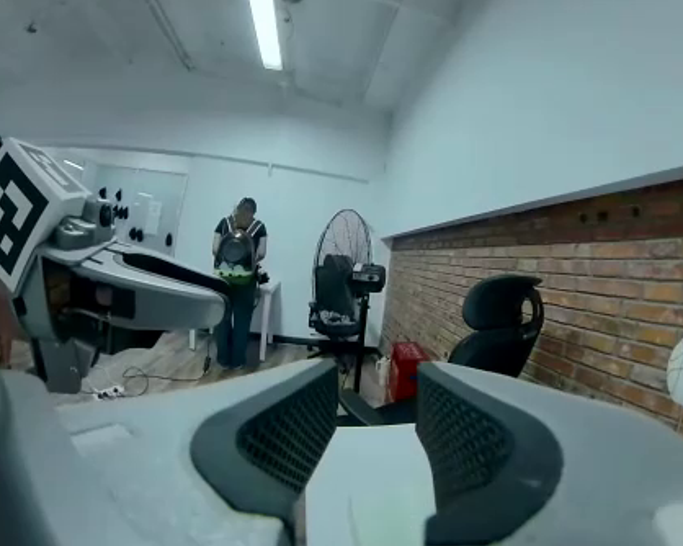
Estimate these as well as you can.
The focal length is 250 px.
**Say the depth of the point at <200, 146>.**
Around 266.5 centimetres

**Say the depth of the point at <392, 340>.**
Around 246.8 centimetres

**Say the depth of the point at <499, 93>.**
Around 82.2 centimetres

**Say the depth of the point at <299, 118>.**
Around 274.1 centimetres

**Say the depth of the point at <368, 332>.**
Around 293.0 centimetres

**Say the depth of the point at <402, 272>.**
Around 238.3 centimetres

